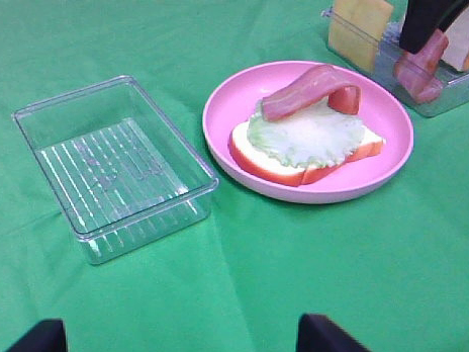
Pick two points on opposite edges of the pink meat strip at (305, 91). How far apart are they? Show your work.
Actual span: about 8.9 cm
Opposite edges: (269, 95), (359, 87)
Span in the image = sqrt((359 - 269)^2 + (95 - 87)^2) = 90 px
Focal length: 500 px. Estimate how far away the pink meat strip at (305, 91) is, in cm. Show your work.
Depth = focal length * actual span / span in the image = 500 * 8.9 / 90 = 49.4 cm
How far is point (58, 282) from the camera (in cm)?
42.7
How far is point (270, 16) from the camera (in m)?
0.71
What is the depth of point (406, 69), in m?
0.56
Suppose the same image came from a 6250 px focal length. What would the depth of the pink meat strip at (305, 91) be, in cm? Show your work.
Depth = focal length * actual span / span in the image = 6250 * 8.9 / 90 = 618.1 cm
